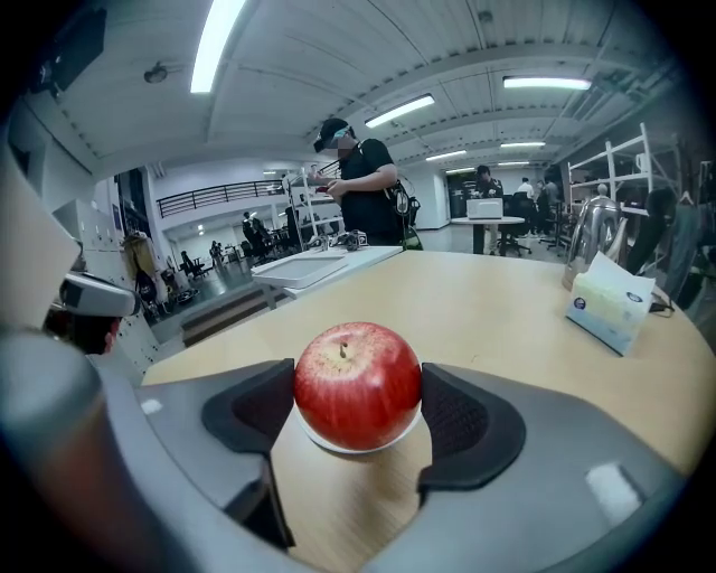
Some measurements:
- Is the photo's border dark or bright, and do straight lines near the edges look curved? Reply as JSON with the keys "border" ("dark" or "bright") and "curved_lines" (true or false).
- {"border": "dark", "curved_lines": true}
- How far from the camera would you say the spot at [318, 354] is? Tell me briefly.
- The spot at [318, 354] sits 0.086 m from the camera.
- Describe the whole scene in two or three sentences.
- A gripper with dark pads is positioned around a red apple above a light-coloured table, with a tissue pack off to the right. Behind the table, a person in a dark shirt and cap stands near a white table with a tray on it. The setting is a large indoor workspace with strip lights, shelving and more people in the background.
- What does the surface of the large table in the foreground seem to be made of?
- It seems to be made of wood or a wood-look laminate.
